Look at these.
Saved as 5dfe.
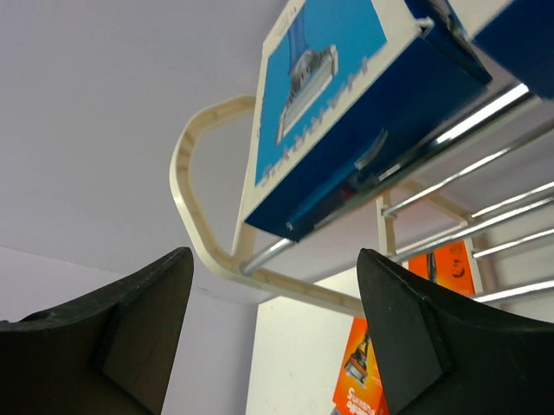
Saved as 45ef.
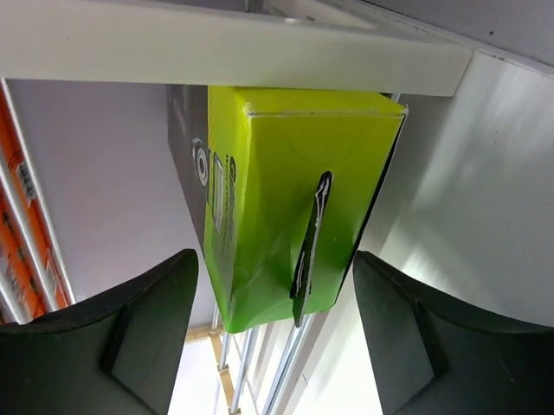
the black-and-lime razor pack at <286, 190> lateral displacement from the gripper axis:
right: 0.6 cm
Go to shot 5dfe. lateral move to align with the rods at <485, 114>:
right: 7.3 cm
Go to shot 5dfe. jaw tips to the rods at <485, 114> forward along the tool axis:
1.4 cm
